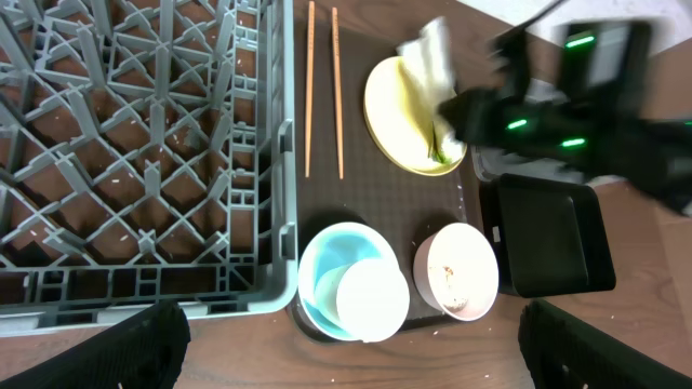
Camera distance of the spot at (273, 326)? Looks like 0.364 m.
What depth does the camera see the spot at (22, 84) at? About 0.301 m from the camera.
Which of the spot at (60, 66) and the spot at (400, 353) is at the greater distance from the camera? Probably the spot at (400, 353).
